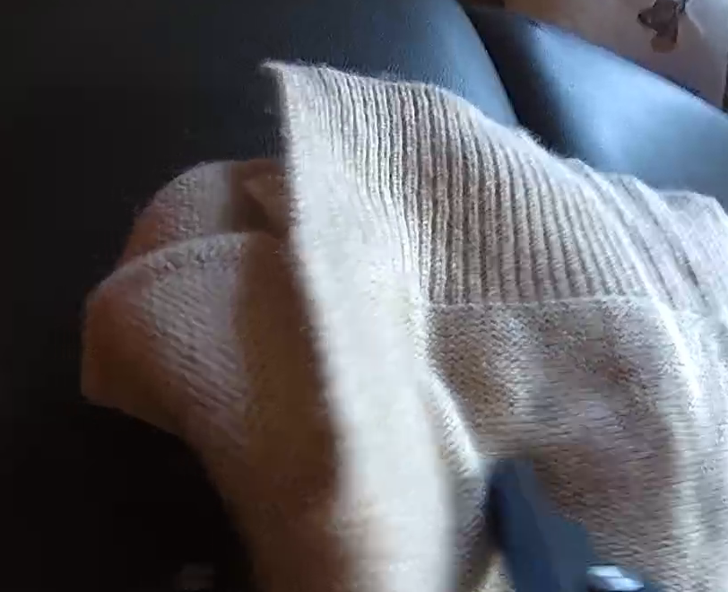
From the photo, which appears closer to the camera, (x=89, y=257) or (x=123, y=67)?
(x=89, y=257)

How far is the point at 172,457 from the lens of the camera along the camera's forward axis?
0.446 feet

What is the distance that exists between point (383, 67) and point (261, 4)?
2.76 inches

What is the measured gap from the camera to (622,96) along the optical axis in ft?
1.109

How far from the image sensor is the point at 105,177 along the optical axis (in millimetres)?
169

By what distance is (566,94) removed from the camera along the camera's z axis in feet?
1.000

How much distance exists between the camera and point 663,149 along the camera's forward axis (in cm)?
32.5

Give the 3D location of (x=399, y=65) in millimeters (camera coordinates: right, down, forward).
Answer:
(16, -113, 252)

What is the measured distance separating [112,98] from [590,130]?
0.253 metres

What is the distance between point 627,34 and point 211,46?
685 mm

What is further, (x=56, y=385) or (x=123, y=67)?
(x=123, y=67)

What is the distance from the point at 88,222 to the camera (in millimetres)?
160

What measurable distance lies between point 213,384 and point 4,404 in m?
0.080

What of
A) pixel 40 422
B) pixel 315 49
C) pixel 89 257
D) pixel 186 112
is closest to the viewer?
pixel 40 422

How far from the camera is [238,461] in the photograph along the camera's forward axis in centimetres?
8.9

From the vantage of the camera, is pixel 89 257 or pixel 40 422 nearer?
pixel 40 422

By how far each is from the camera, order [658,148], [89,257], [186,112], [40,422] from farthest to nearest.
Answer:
[658,148]
[186,112]
[89,257]
[40,422]

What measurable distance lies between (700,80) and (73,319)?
3.135ft

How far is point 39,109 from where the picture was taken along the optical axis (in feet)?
0.570

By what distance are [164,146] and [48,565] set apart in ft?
0.459

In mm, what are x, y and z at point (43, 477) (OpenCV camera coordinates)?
(-85, 46, 121)

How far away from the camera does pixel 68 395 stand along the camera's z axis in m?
0.134

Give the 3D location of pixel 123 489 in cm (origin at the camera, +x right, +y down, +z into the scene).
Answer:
(-6.3, 4.9, 12.7)
